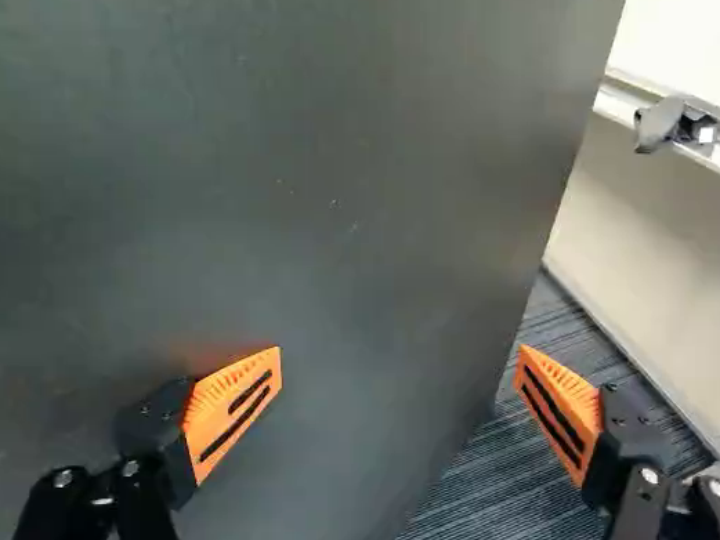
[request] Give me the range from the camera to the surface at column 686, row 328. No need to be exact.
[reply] Roughly 77cm
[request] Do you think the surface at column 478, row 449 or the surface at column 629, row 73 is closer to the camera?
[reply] The surface at column 629, row 73
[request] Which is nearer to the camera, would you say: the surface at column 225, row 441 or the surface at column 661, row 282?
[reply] The surface at column 225, row 441
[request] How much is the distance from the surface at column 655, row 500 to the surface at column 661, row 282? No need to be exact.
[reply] Roughly 102cm
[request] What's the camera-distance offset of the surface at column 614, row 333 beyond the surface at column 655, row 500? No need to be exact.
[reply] Roughly 87cm
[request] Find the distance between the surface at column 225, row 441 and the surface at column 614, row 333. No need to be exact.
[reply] Roughly 118cm
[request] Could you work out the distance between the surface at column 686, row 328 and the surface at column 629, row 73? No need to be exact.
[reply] Roughly 64cm
